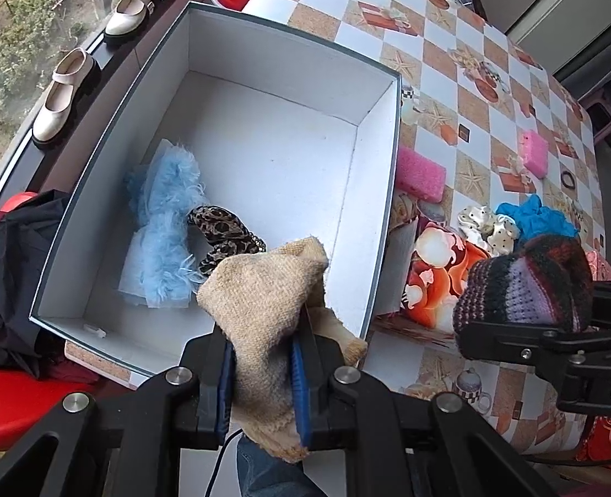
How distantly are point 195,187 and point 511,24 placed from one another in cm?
172.0

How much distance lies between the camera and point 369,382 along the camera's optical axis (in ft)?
0.264

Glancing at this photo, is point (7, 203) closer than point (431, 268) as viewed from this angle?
No

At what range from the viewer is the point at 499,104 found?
46.1 cm

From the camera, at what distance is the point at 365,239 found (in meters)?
0.255

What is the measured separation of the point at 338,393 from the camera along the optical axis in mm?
79

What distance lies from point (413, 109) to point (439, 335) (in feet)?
0.907

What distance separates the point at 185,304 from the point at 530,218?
357mm

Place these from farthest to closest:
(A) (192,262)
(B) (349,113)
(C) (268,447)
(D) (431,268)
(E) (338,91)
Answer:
(B) (349,113), (E) (338,91), (D) (431,268), (A) (192,262), (C) (268,447)

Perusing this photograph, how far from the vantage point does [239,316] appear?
93mm

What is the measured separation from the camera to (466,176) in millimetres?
399

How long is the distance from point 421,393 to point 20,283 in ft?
1.740

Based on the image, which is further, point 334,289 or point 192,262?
point 334,289

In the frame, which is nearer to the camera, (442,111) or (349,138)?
(349,138)

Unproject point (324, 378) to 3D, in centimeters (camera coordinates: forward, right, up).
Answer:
(8.3, 0.5, -3.3)

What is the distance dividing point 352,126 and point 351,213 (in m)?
0.116

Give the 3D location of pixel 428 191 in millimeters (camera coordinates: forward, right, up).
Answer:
(349, 136, 60)

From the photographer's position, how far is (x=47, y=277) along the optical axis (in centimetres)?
16.0

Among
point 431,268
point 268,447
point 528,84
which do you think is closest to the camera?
point 268,447

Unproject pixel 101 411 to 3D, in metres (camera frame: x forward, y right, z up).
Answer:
(0.065, -0.048, -0.041)

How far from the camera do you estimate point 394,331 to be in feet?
1.035

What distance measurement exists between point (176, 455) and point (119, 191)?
0.242 m

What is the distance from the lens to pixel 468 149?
1.345 ft
